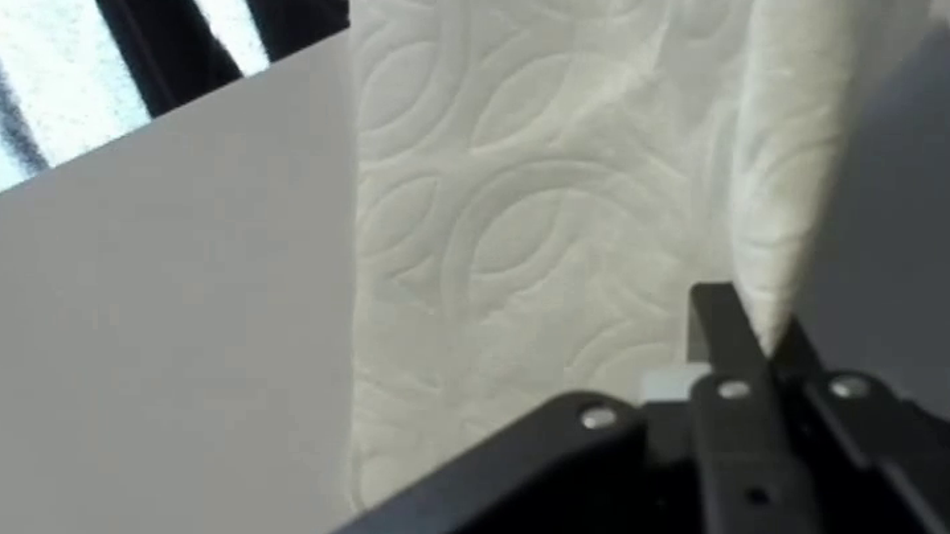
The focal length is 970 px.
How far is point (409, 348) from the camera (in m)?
0.176
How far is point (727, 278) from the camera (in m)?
0.161
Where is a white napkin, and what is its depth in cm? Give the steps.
Pixel: (625, 29)
Opposite edges: (358, 187), (830, 183)
Span in the image = √((830 - 358)² + (187 - 183)²) = 472 px
Real span ≈ 8.2 cm
Distance = focal length × real span / span in the image = 970 × 8.2 / 472 = 16.9 cm
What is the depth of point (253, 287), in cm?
21.1
